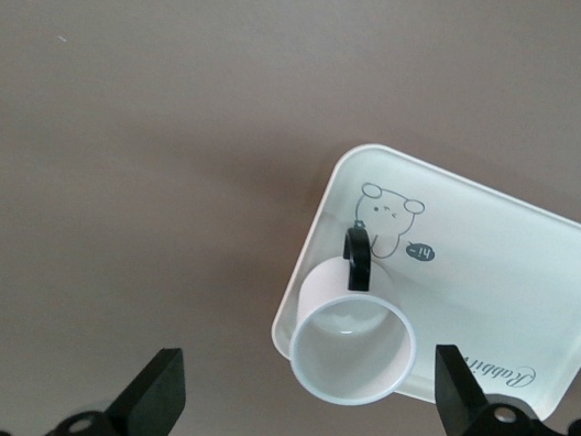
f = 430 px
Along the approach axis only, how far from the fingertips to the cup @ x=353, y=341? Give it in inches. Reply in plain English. In the gripper's forward direction, the gap from the tips to the cup @ x=353, y=341 measures 9.2 in.
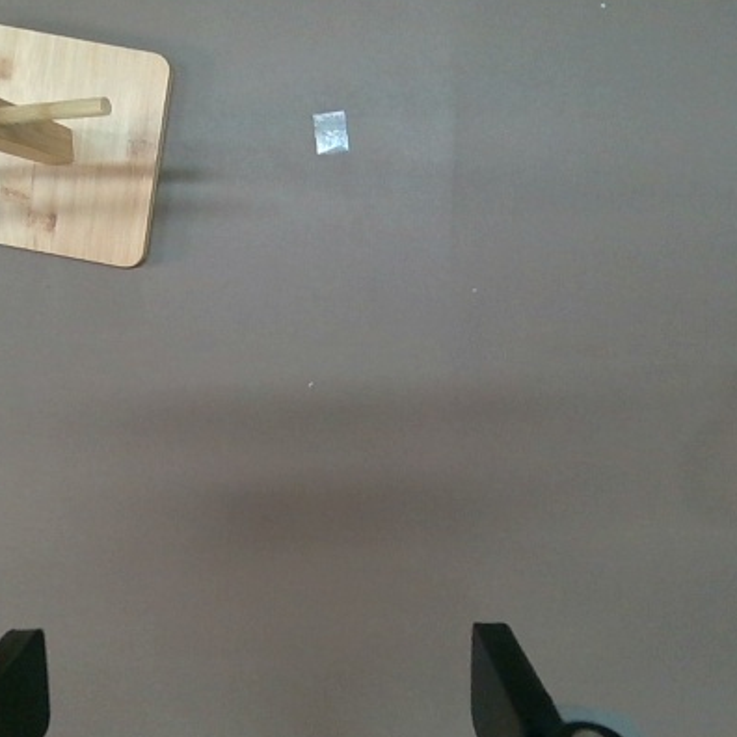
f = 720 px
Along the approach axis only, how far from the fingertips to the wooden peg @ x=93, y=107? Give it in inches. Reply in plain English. In the gripper's forward direction, the gap from the tips to the wooden peg @ x=93, y=107 measures 9.4 in.
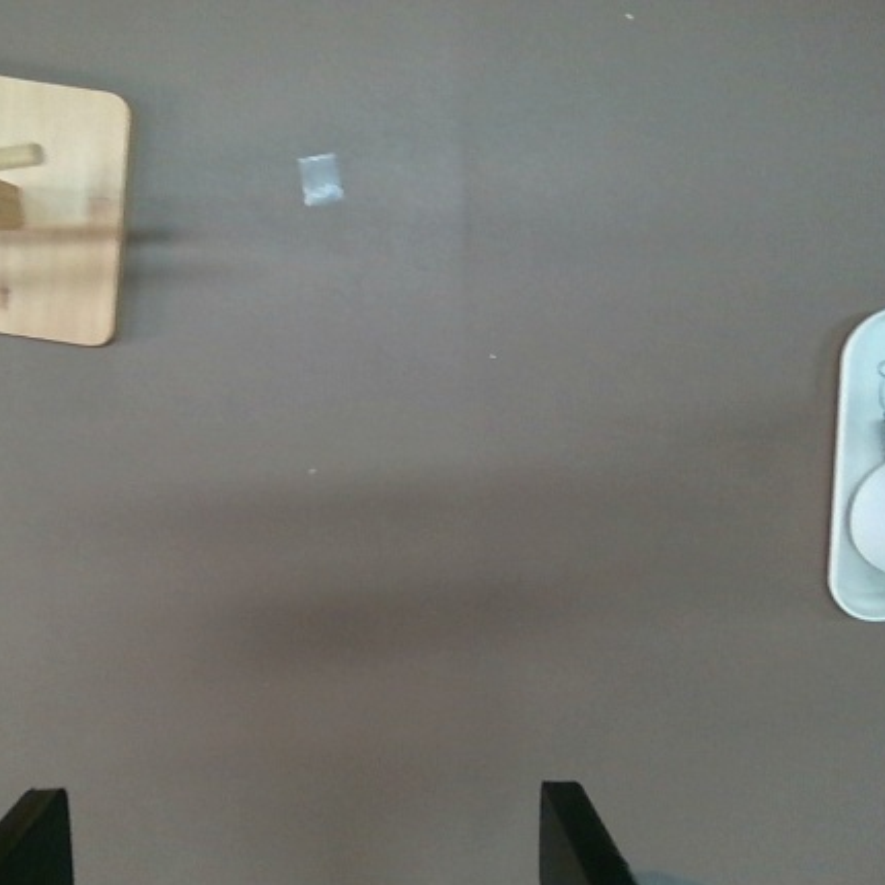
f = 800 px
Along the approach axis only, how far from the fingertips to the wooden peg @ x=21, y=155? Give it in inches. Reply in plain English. In the gripper's forward direction, the gap from the tips to the wooden peg @ x=21, y=155 measures 8.6 in.
